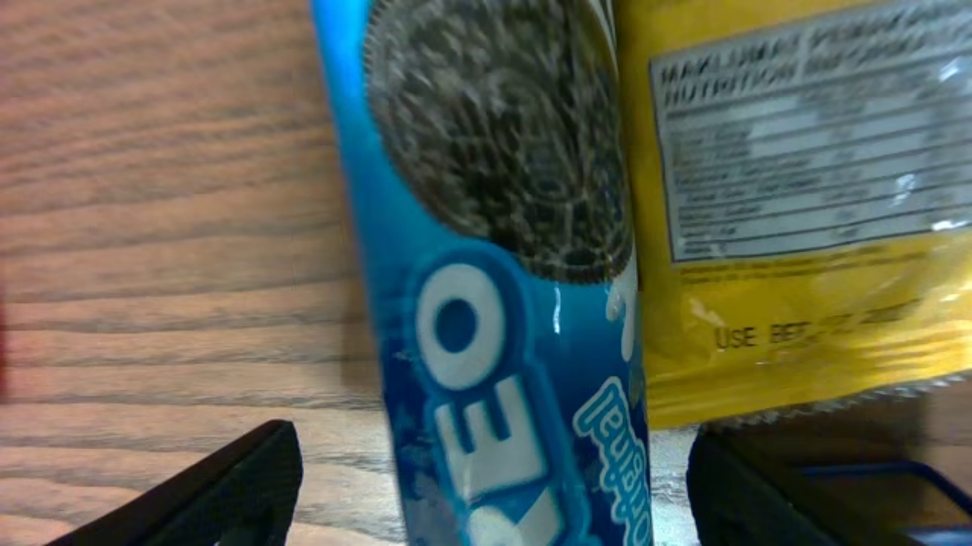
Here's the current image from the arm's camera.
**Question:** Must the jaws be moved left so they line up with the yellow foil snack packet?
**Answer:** No.

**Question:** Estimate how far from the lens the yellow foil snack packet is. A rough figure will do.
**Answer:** 65 mm.

